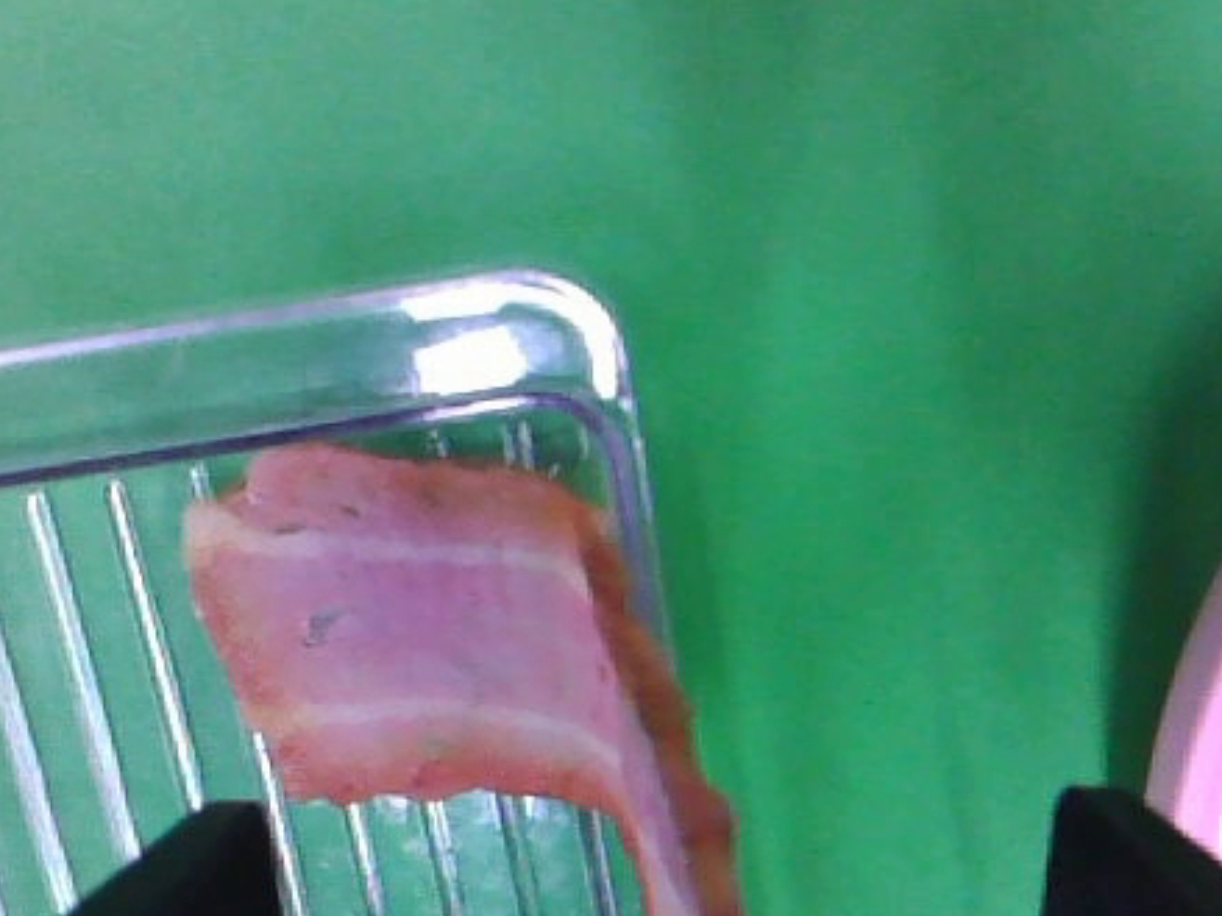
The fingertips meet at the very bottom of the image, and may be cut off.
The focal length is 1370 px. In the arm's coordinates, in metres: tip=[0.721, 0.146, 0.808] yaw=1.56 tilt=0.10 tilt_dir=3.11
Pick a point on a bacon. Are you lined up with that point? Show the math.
Bacon: pixel (441, 666)
Spot straight below the gripper: (648, 673)
Offset right in the image ≈ -0.028 m
Offset up in the image ≈ -0.004 m
Image right, in the arm's axes = (cos(yaw), sin(yaw)) = (cos(1.56), sin(1.56)) = (0.011, 1.000)
Image up, in the arm's axes = (-sin(yaw), cos(yaw)) = (-1.000, 0.011)
Move = offset right * image right + offset up * image up = -0.028 * (0.011, 1.000) + (-0.004) * (-1.000, 0.011) = (0.004, -0.028) m
Target = tip + move = (0.721, 0.146) + (0.004, -0.028) = (0.725, 0.118) m
Length of the move = sqrt(0.004^2 + (-0.028)^2) = 0.028 m
Lined up (within 0.02 m)? 0.028 >= 0.02, so no
